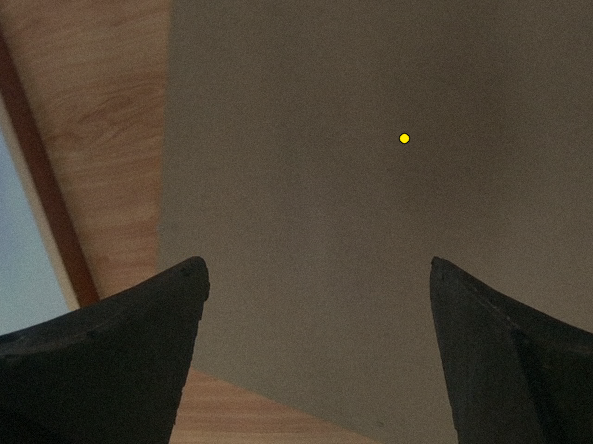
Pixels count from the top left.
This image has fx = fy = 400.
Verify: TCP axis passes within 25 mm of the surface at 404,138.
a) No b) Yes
a)
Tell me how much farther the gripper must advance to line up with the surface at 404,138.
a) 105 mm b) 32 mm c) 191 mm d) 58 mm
a)
